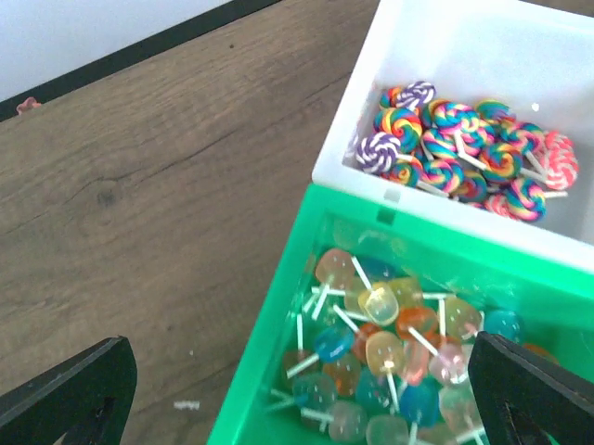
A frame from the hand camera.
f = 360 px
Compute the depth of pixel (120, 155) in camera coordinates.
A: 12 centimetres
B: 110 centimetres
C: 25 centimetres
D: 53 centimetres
C: 25 centimetres
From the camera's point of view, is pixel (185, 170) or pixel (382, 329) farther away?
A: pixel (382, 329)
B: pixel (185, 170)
B: pixel (185, 170)
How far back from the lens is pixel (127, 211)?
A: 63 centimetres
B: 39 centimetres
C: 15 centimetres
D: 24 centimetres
D: 24 centimetres
